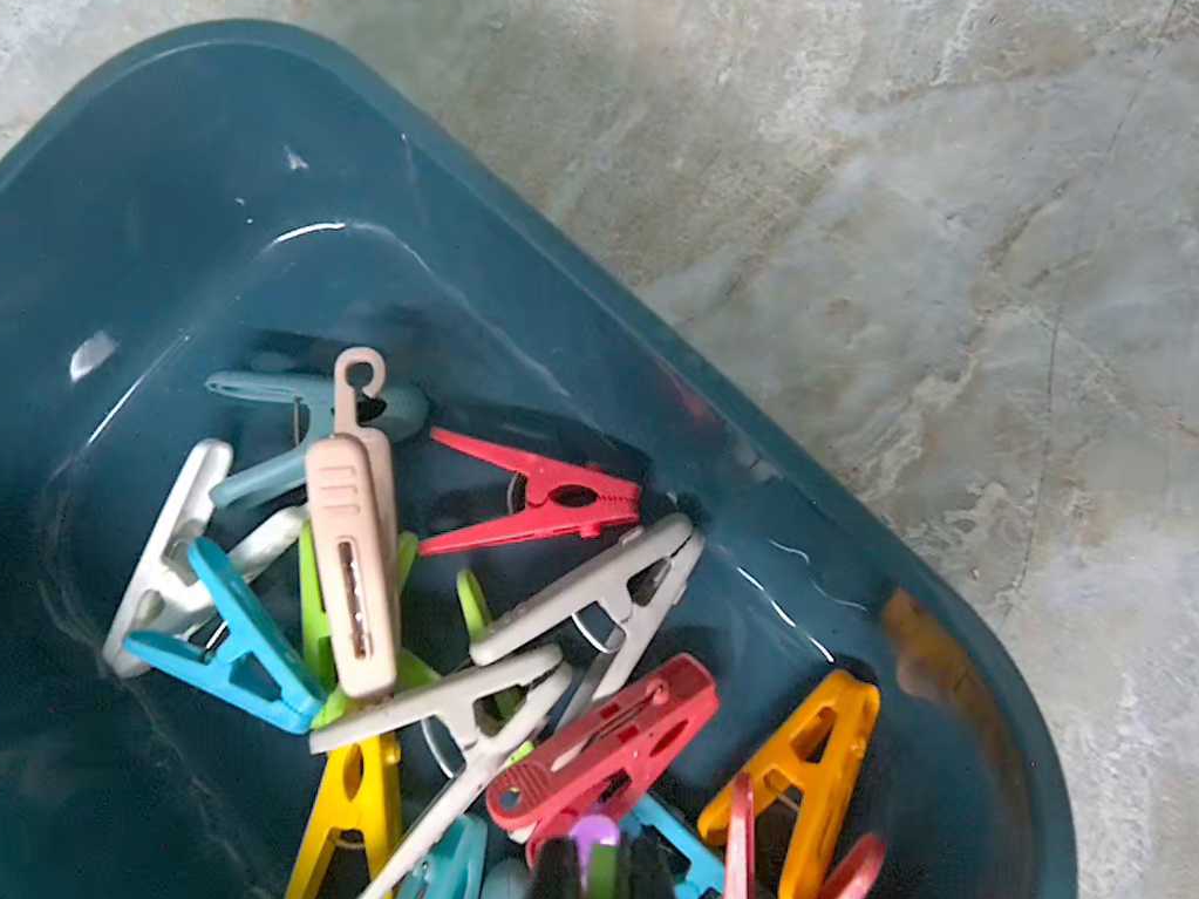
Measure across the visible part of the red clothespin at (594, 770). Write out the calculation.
Real size ≈ 5.2 cm
Endpoints: (506, 830), (715, 689)
Apparent size = √((715 − 506)² + (830 − 689)²) = 252 px
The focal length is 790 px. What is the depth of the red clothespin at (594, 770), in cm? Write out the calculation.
Depth = focal length × real size ÷ apparent size = 790 × 5.2 ÷ 252 = 16.3 cm
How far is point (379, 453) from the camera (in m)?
0.19
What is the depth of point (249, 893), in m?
0.19
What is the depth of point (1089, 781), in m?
0.18
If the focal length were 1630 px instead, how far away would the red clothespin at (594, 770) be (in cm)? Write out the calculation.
Depth = focal length × real size ÷ apparent size = 1630 × 5.2 ÷ 252 = 33.6 cm
